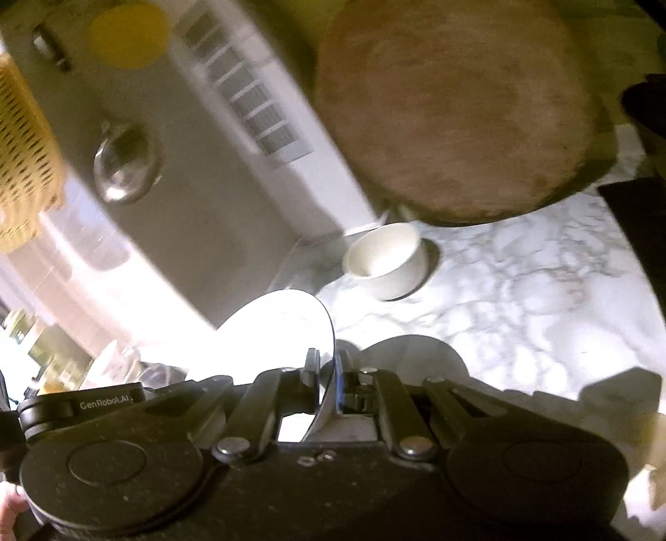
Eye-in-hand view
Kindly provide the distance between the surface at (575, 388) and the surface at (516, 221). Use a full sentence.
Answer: The distance separating the surface at (575, 388) and the surface at (516, 221) is roughly 25.8 cm.
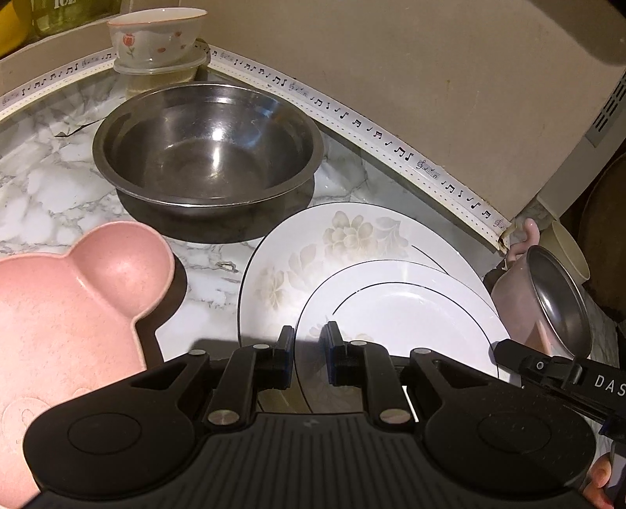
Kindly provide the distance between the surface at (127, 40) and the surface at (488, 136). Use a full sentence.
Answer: The distance separating the surface at (127, 40) and the surface at (488, 136) is roughly 34.6 cm.
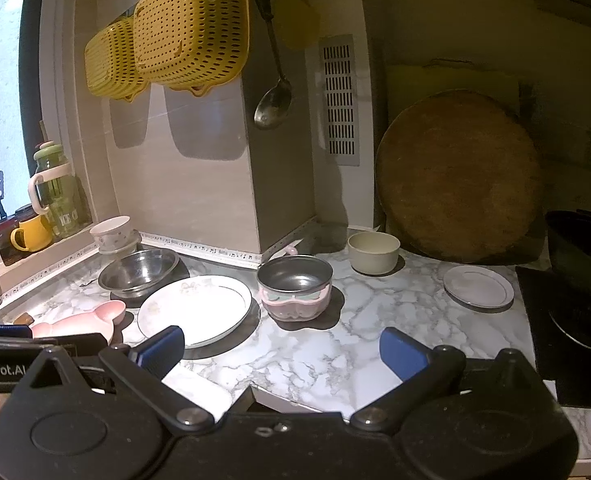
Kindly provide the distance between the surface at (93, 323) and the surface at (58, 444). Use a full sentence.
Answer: The distance separating the surface at (93, 323) and the surface at (58, 444) is roughly 55.2 cm.
